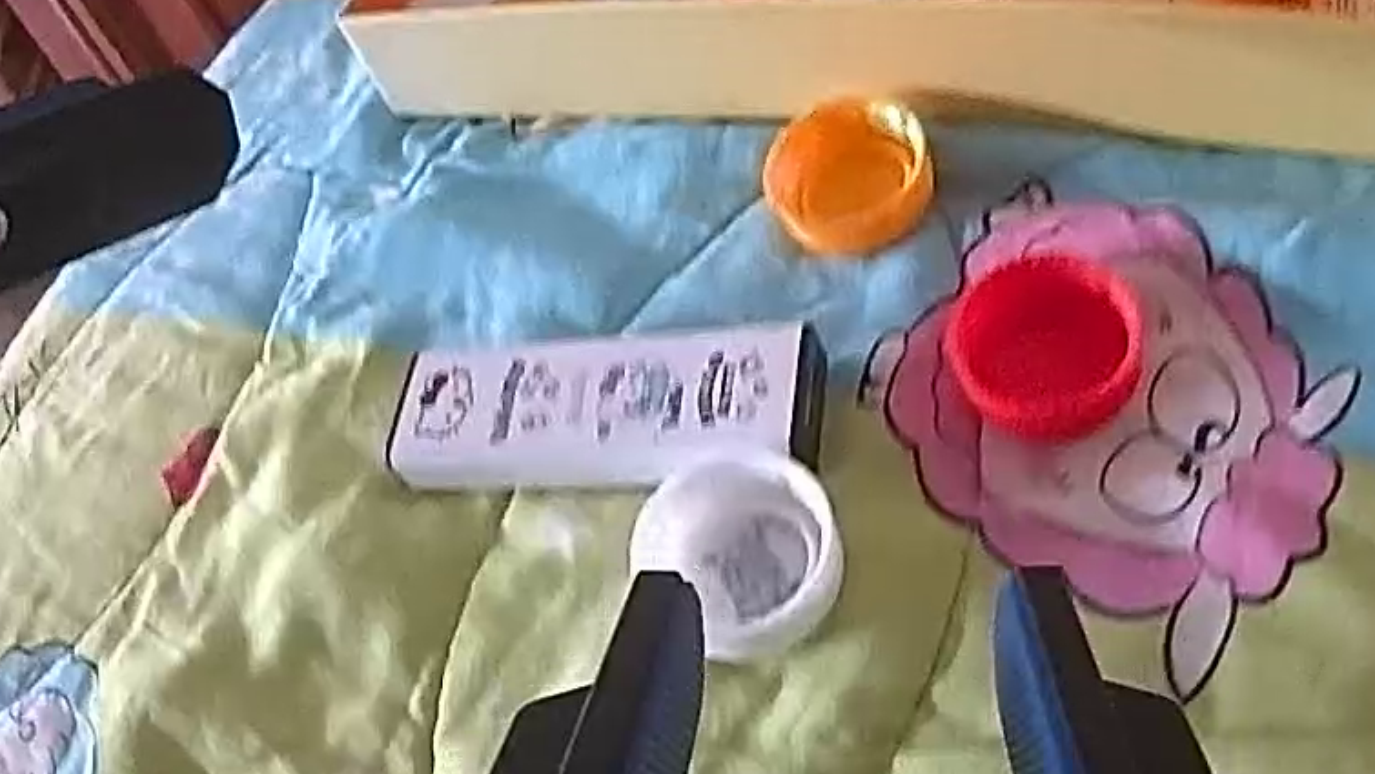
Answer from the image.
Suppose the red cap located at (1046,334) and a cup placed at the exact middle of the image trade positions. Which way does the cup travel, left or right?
Right
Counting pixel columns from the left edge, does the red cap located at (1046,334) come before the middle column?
No
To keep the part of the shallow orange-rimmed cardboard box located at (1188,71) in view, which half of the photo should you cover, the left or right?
Left
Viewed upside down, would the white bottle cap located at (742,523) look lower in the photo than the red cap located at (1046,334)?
No
